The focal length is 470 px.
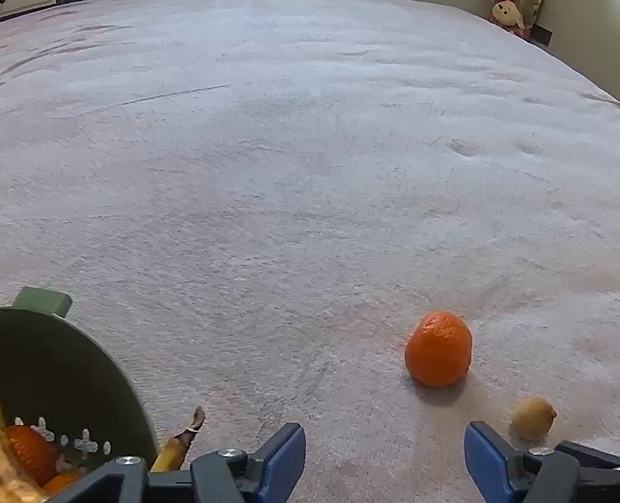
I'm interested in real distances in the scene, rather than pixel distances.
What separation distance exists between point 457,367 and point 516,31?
242.1 cm

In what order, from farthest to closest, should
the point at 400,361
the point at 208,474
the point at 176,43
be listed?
the point at 176,43 → the point at 400,361 → the point at 208,474

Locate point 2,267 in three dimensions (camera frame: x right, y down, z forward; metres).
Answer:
(-0.256, 0.002, 0.326)

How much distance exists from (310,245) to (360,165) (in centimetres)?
14.0

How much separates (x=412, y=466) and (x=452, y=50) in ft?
2.996

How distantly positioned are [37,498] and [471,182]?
0.452m

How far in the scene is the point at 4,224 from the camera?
0.367 meters

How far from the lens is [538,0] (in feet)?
6.493

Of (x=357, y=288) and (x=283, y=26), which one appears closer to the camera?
(x=357, y=288)

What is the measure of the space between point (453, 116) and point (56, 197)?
1.624 feet

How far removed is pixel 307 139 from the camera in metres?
0.502

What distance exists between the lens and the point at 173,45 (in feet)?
2.559

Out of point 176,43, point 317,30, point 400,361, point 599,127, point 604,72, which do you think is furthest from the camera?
point 604,72

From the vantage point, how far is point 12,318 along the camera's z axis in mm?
197

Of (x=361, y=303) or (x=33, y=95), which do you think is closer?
(x=361, y=303)

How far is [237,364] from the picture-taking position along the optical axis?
0.277 m

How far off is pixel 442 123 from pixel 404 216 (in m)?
0.239

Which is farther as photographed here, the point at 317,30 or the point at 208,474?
the point at 317,30

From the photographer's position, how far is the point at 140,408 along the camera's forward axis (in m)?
0.164

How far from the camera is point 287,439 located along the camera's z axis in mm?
123

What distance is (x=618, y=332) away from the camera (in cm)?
31.2

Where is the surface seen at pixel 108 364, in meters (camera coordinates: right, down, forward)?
(-0.088, 0.045, 0.183)

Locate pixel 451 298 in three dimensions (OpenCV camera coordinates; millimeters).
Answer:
(104, 33, 330)
